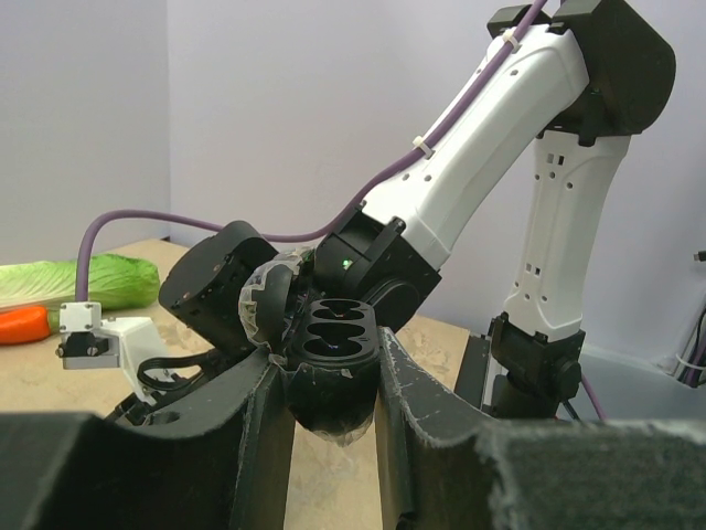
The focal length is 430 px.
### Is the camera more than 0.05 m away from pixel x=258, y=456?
Yes.

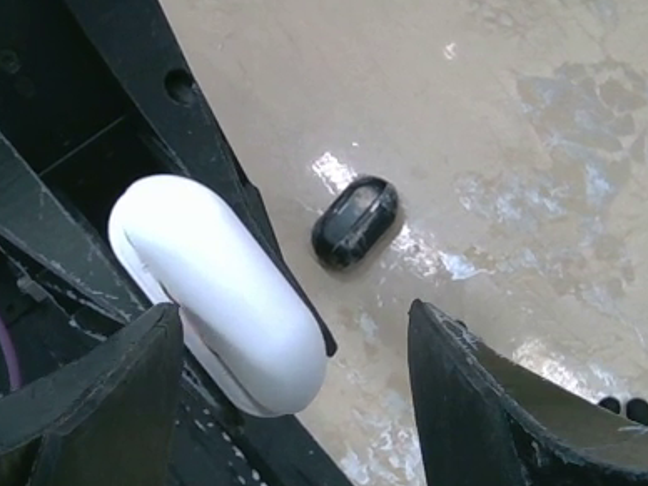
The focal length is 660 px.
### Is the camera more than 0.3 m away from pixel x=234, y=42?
Yes.

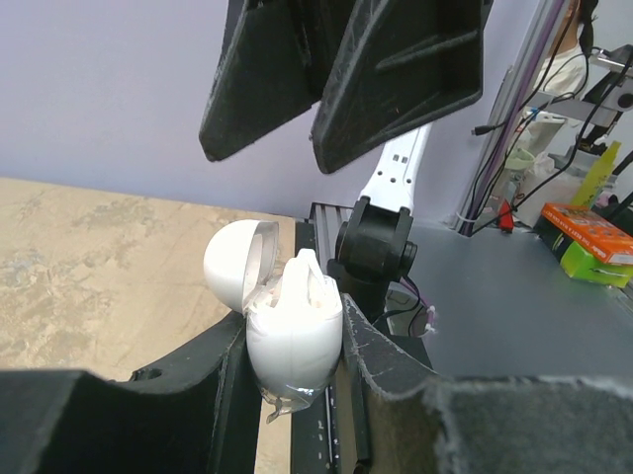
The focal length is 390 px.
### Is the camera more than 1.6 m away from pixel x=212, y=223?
No.

